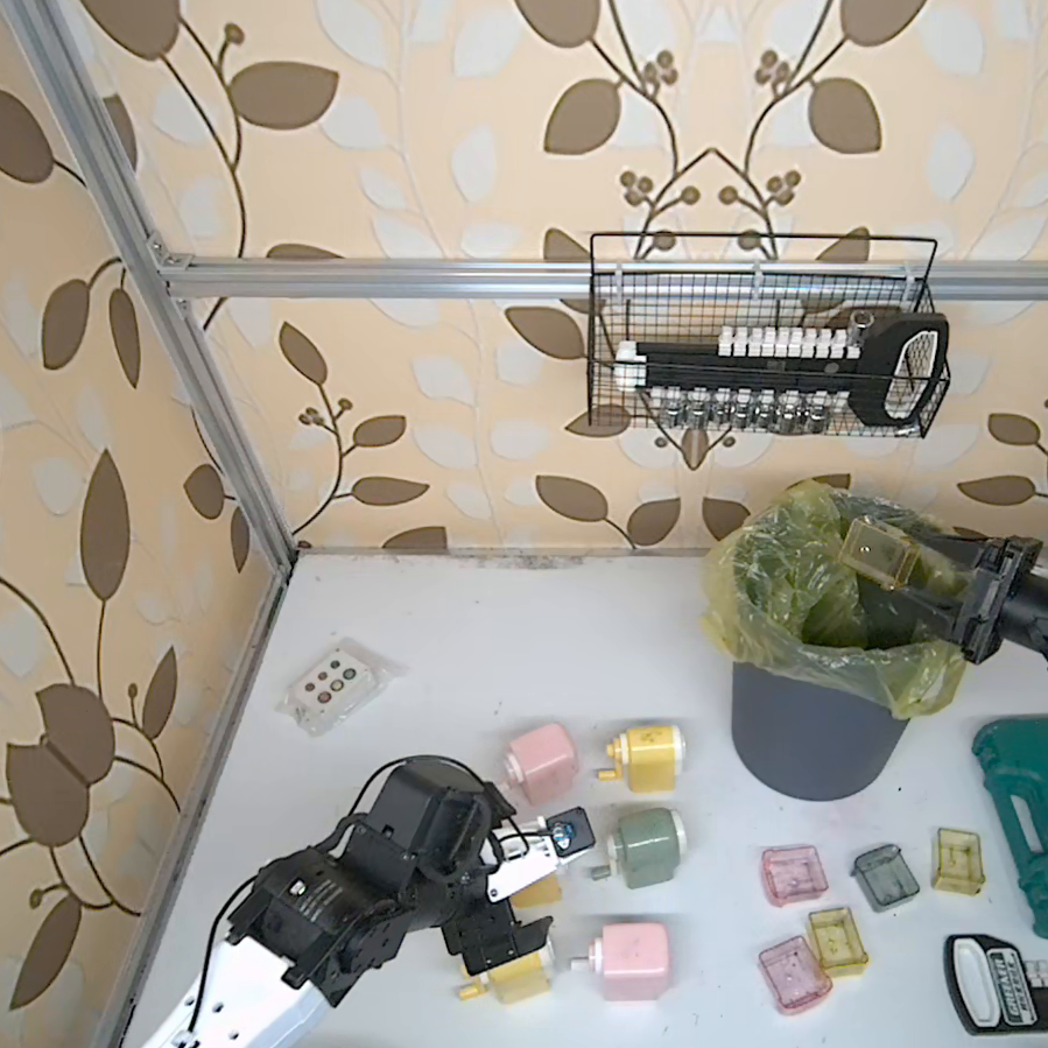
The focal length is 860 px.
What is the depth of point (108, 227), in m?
0.878
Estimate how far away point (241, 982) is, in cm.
47.7
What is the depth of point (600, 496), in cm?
119.0
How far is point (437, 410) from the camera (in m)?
1.079
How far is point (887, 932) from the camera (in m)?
0.887
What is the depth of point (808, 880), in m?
0.925
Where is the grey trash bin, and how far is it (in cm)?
(801, 739), 98.1 cm
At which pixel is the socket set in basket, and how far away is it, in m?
(892, 370), 0.854 m
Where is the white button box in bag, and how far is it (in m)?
(340, 677), 1.051 m
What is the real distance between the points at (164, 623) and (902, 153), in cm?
94.1
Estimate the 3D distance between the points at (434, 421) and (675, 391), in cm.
37.8
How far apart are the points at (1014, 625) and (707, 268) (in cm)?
51.3
